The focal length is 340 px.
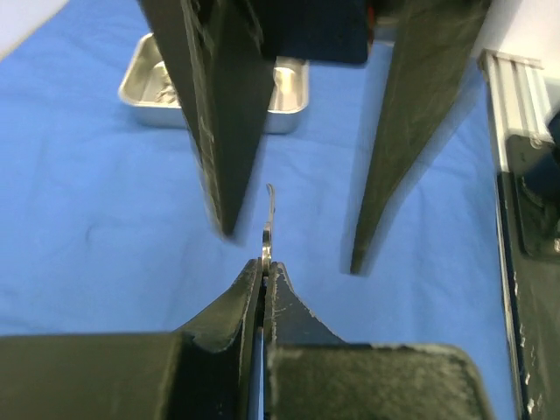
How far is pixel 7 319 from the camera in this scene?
31.3 centimetres

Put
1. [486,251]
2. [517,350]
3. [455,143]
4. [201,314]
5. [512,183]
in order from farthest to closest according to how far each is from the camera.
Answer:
[455,143] → [512,183] → [486,251] → [517,350] → [201,314]

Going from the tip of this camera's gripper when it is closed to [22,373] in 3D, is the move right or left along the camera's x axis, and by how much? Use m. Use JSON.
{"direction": "left", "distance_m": 0.016}

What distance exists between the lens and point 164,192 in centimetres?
39.9

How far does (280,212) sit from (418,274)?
6.56 inches

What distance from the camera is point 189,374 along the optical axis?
0.128 ft

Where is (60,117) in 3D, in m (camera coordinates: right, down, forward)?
(-0.299, -0.127, 0.449)

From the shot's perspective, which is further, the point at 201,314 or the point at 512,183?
the point at 512,183

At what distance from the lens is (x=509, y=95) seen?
0.544 m

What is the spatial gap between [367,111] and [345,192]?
156 mm

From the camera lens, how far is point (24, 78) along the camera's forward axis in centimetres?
48.3

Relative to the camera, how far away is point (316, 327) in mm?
78

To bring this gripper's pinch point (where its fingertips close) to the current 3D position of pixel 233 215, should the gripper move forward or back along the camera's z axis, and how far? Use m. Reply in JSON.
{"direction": "back", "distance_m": 0.027}

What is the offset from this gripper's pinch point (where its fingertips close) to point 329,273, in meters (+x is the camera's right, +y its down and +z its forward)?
(0.054, 0.039, 0.212)

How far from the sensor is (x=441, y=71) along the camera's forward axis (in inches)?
2.97

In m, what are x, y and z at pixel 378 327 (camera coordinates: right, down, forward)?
(0.091, 0.113, 0.334)

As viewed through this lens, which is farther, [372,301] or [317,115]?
[317,115]

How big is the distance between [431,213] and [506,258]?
9.6 cm

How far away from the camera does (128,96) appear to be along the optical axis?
1.421 ft

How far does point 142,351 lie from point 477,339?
382mm

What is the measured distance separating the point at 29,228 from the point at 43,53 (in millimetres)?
317

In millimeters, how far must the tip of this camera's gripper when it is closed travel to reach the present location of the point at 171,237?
250

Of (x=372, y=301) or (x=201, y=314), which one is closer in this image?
(x=201, y=314)

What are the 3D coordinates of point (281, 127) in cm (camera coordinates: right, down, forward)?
(-0.6, -11.2, 44.9)

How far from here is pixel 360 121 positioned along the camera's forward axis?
48.7 centimetres

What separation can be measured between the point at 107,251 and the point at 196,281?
3.99 inches

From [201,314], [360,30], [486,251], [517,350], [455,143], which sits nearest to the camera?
[201,314]
